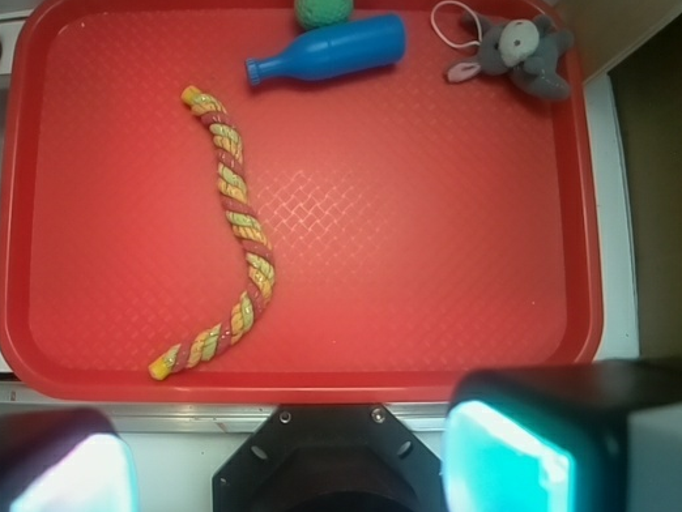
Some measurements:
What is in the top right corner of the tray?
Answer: It is a small grey plush animal with a pale loop of cord.
Camera-to-pixel (610, 136) range, in m?
Answer: 0.343
How far is pixel (396, 86) from where the picture was taken, in m?
Answer: 0.322
Does the blue bottle located at (335, 47) lie beyond 0.4 m of the camera? Reply YES or NO.
Answer: NO
At what distance from the camera does the grey toy mouse located at (516, 52) appear, in m?
Answer: 0.300
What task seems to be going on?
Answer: A gripper seems to be positioned over a tray to pick up or sort small items.
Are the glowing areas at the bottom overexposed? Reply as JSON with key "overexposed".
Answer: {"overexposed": true}
